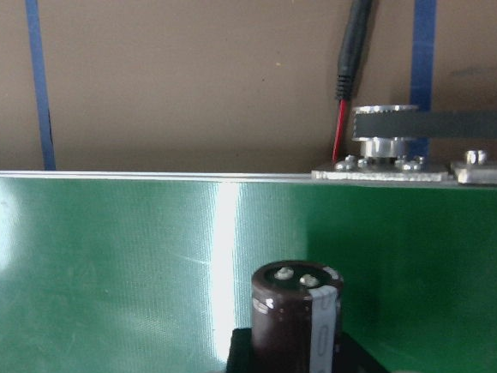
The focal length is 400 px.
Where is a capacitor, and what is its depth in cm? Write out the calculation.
Location: (296, 326)
Edge pixels: (252, 335), (337, 337)
Size in pixels = sqrt((337 - 252)^2 + (337 - 335)^2) = 85 px
Physical size: about 2.8 cm
Distance from the camera = focal length * physical size / size in pixels = 400 * 2.8 / 85 = 13.2 cm
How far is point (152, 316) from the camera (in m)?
0.195
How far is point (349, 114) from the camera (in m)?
0.211
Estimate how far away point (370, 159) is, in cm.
17.2
